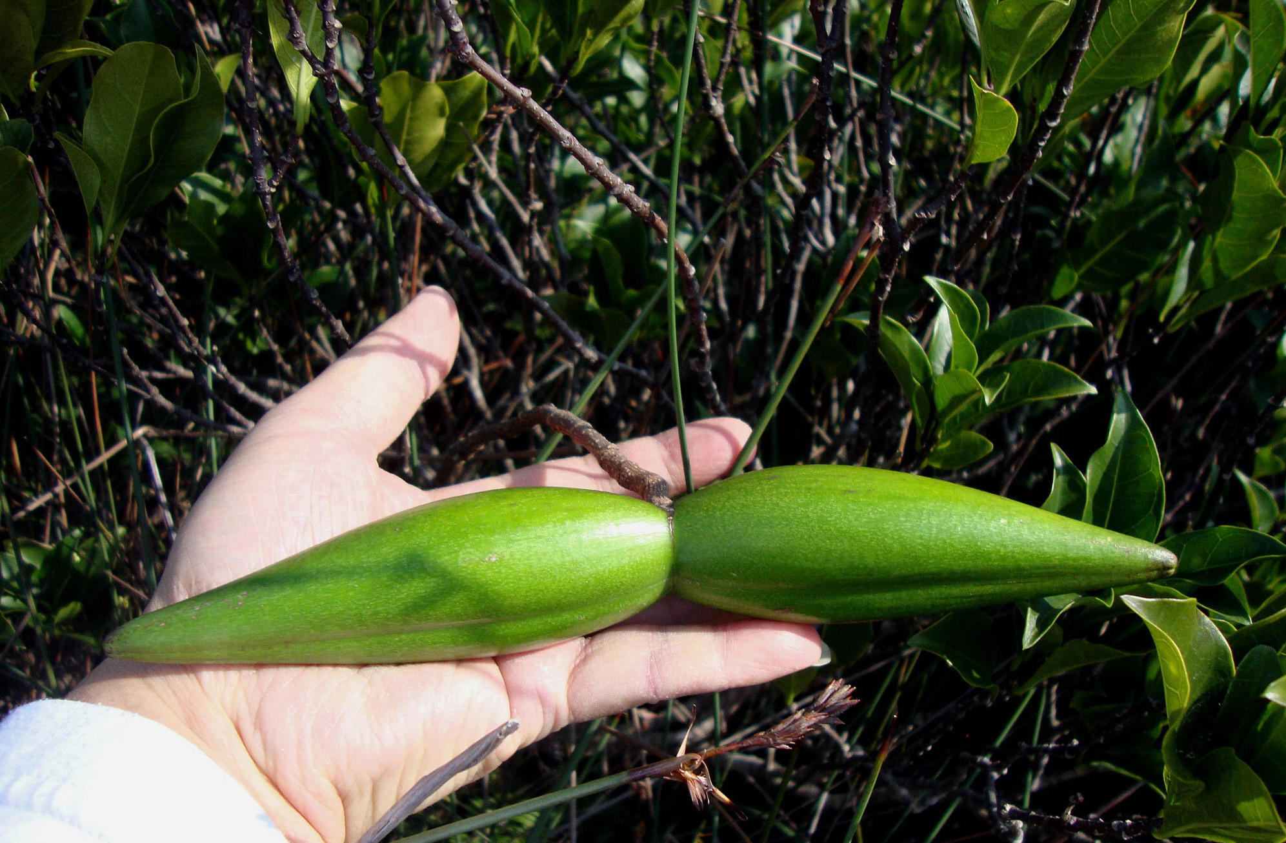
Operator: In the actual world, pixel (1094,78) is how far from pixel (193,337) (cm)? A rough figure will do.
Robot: 24 centimetres
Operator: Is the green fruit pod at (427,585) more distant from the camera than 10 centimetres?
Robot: Yes
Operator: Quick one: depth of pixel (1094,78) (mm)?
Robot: 205 millimetres
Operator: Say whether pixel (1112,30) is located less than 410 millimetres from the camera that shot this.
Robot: Yes
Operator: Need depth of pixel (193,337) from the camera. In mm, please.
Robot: 264 millimetres
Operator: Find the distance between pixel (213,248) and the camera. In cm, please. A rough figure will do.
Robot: 26 centimetres
